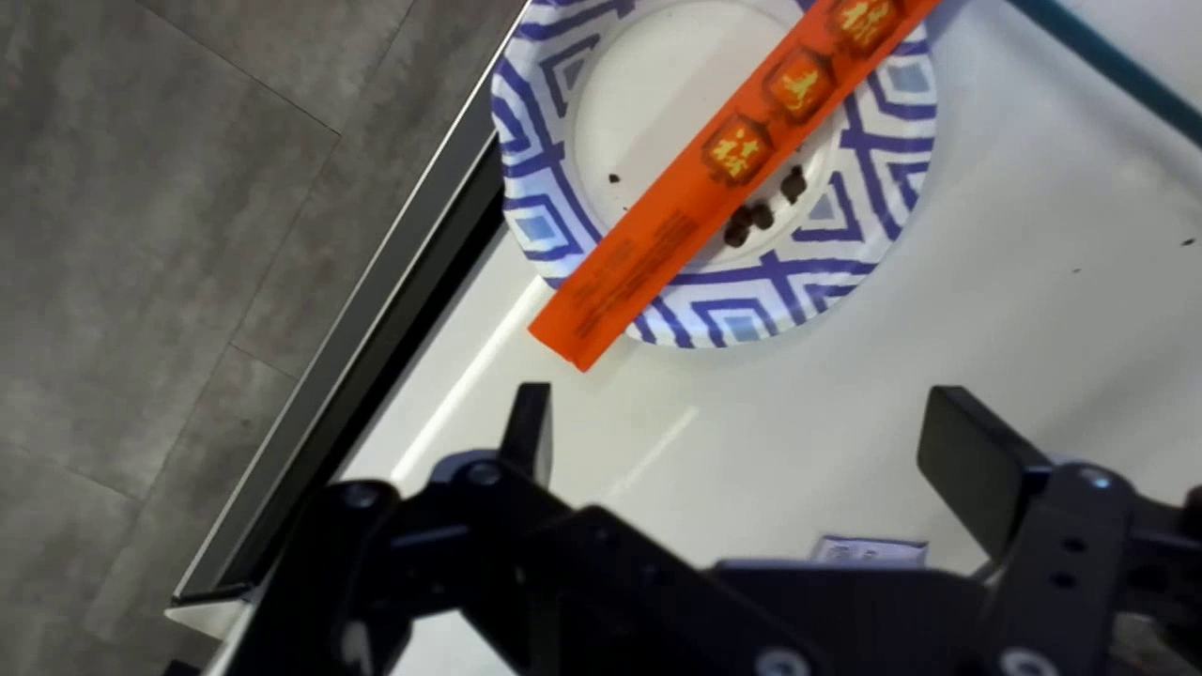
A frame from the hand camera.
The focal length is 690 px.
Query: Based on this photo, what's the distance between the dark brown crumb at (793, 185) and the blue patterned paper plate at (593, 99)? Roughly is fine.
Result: Around 3 in.
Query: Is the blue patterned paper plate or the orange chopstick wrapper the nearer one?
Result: The orange chopstick wrapper.
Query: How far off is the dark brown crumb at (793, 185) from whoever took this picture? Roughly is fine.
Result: Around 11 in.
